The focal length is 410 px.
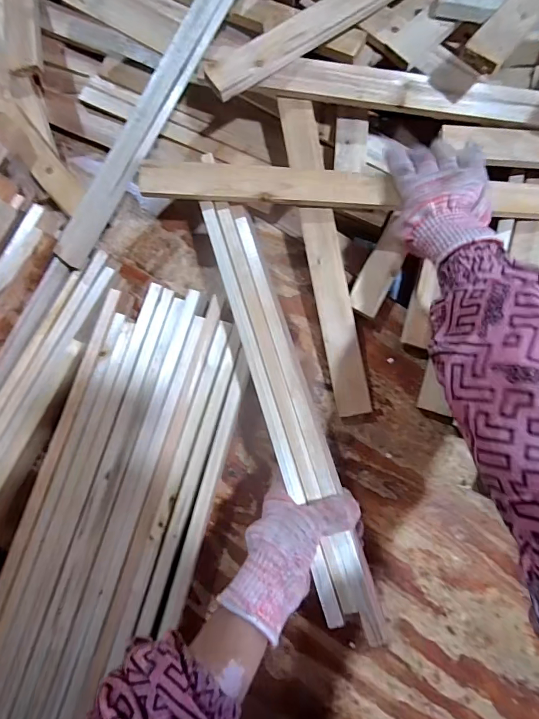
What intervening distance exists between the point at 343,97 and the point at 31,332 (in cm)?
45.9

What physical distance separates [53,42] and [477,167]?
1.950 feet

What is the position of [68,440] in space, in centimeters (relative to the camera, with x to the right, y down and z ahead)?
(-22.6, 8.9, 47.6)

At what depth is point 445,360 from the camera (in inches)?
12.41

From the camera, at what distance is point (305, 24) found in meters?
0.432

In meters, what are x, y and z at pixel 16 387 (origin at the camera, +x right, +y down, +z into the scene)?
(-0.294, 0.030, 0.485)

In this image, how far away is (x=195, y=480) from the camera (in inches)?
18.32

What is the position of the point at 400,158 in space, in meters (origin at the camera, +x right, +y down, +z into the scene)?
(0.146, -0.226, 0.436)

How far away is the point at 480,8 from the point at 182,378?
52.9cm

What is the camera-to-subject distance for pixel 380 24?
1.490 ft

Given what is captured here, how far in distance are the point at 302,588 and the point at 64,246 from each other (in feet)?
1.476

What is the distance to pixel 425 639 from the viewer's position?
0.479 m

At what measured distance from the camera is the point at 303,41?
0.434 m

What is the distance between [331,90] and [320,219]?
147 millimetres

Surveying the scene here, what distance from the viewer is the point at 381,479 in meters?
0.497

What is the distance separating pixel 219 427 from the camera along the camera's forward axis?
471 mm

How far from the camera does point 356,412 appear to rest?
490 mm

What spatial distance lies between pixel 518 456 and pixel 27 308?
20.29 inches
